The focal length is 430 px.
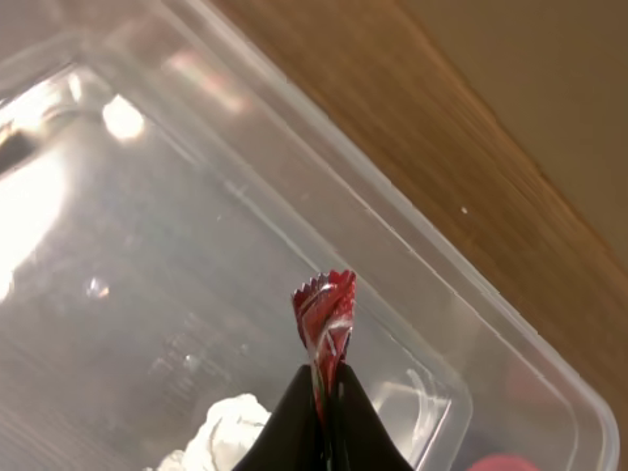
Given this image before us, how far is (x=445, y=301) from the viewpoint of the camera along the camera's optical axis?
0.28m

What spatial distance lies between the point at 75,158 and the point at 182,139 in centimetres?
5.2

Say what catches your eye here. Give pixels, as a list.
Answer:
- red wrapper (327, 314)

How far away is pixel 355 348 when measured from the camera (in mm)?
251

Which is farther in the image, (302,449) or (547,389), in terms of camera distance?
(547,389)

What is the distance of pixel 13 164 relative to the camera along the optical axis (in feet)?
0.66

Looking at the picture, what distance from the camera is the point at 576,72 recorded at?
0.850ft

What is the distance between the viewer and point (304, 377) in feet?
0.28

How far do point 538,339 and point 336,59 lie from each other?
25.1 centimetres

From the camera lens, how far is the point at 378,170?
28.2 cm

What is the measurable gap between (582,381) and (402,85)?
26.8cm

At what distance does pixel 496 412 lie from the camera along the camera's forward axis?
11.26 inches

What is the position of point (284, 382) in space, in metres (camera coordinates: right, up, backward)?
(-0.016, -0.081, -0.233)

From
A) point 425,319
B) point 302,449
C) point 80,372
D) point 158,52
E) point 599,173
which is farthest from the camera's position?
point 599,173

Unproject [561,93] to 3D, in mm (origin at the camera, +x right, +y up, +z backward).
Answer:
(166, 95, -276)

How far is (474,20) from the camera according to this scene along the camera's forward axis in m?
0.28

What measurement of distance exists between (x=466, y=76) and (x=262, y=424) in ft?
0.91

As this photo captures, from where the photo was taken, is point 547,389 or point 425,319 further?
point 547,389
